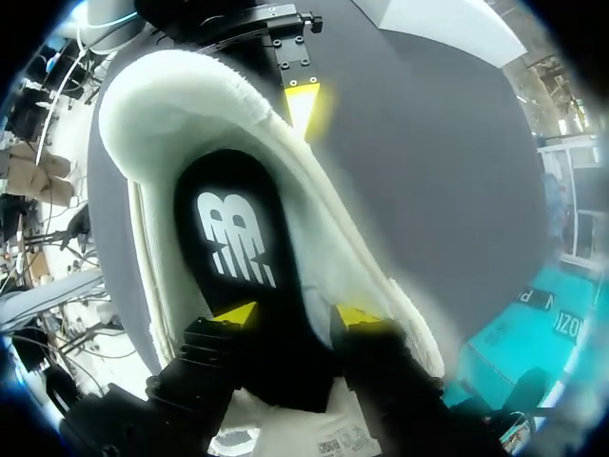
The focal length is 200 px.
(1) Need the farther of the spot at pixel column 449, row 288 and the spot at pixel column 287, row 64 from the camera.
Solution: The spot at pixel column 449, row 288.
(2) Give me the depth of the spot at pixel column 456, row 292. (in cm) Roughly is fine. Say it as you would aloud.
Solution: Fifteen centimetres.
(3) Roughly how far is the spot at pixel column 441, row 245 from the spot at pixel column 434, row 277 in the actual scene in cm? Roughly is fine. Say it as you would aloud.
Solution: Three centimetres.
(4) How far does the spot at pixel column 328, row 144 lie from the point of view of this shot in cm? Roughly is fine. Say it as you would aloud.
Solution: Fourteen centimetres.
